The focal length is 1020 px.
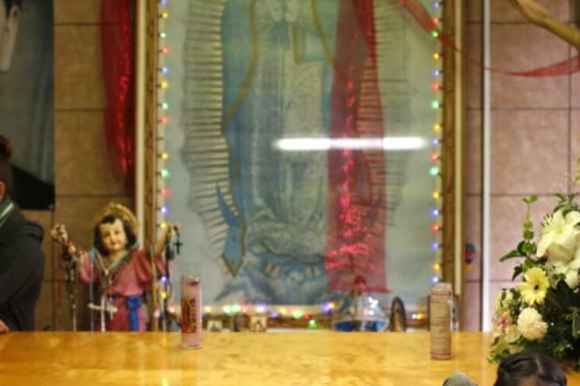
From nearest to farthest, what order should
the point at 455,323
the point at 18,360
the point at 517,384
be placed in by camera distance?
1. the point at 517,384
2. the point at 18,360
3. the point at 455,323

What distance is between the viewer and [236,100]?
417 cm

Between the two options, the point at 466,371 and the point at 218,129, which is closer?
the point at 466,371

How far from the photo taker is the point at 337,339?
107 inches

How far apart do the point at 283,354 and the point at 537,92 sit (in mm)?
2083

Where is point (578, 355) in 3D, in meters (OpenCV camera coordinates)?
(0.67, 0.38, 2.37)

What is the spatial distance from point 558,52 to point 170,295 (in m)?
1.85

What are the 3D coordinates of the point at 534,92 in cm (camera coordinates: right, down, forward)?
(100, -41, 415)

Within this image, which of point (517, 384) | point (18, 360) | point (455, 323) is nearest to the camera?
point (517, 384)

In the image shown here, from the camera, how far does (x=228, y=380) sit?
2.28 meters

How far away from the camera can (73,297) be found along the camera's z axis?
3947mm

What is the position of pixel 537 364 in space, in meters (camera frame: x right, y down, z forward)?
(0.50, 0.35, 2.06)

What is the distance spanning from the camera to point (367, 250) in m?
4.15

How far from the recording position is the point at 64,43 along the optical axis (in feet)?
14.0

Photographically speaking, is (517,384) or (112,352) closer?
(517,384)

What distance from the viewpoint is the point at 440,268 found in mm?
4113

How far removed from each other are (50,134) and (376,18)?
1.42 meters

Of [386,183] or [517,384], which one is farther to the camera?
[386,183]

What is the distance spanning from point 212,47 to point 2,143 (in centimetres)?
137

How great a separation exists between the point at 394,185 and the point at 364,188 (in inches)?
4.8

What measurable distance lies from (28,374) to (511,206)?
2.39 metres

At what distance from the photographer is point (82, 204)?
427 centimetres

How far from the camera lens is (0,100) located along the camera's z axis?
13.9 ft
